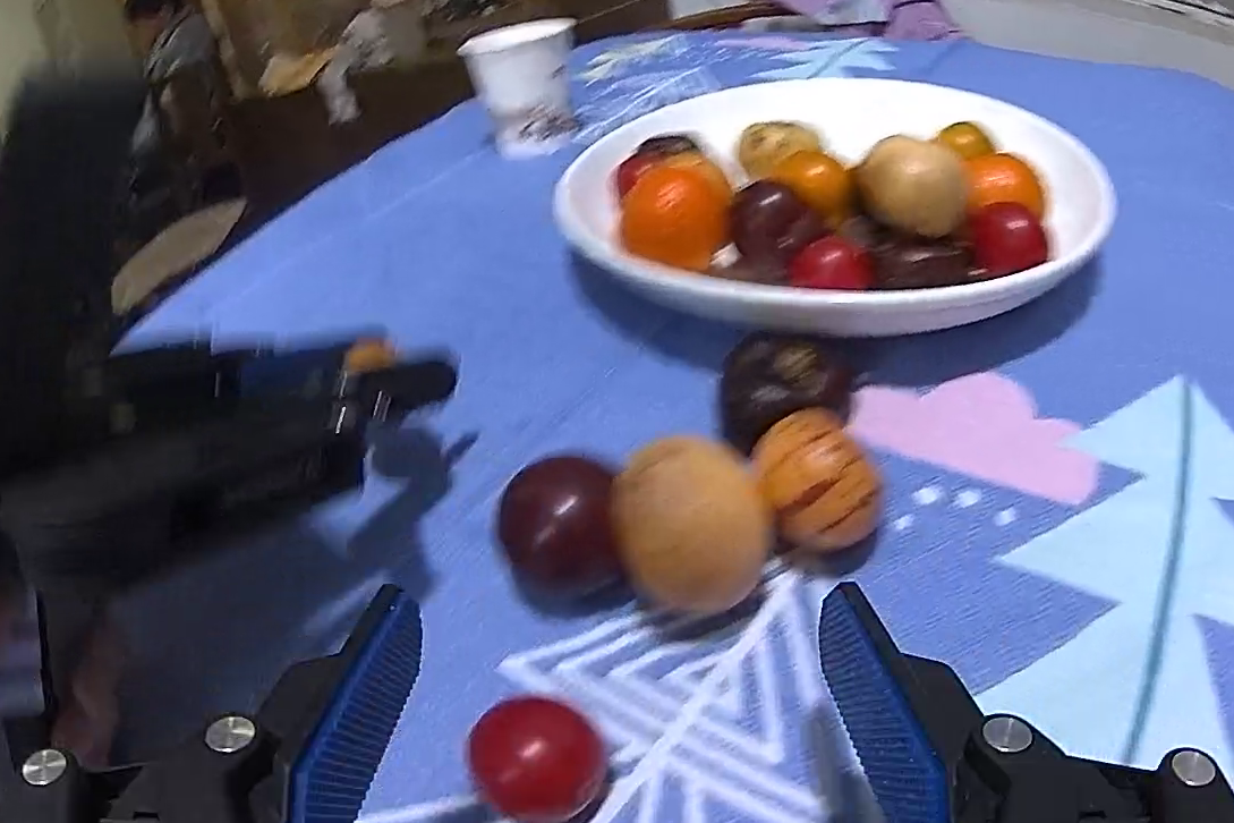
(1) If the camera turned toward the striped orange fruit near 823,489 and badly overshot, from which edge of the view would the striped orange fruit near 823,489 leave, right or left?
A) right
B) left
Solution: B) left
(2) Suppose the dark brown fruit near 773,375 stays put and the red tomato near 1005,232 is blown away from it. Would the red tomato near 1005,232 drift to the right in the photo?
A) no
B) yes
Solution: B) yes
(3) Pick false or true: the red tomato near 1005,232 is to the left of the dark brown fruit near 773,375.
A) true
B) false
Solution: B) false
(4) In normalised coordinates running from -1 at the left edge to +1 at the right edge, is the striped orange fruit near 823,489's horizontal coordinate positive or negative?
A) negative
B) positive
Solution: B) positive
